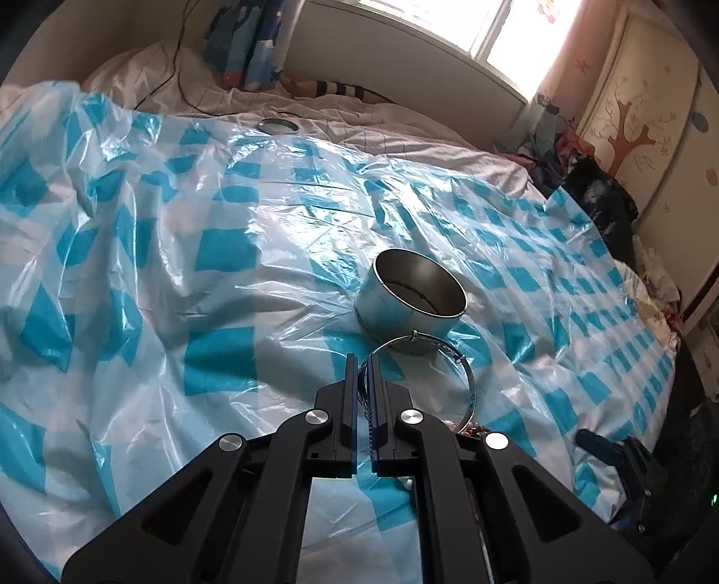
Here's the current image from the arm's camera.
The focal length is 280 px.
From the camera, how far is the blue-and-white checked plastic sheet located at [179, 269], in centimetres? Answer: 19.9
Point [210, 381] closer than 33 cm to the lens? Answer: yes
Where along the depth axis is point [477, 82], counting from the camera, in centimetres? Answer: 87.7
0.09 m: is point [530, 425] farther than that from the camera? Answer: yes
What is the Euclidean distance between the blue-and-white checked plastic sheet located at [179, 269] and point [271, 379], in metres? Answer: 0.122
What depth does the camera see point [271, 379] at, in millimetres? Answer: 183
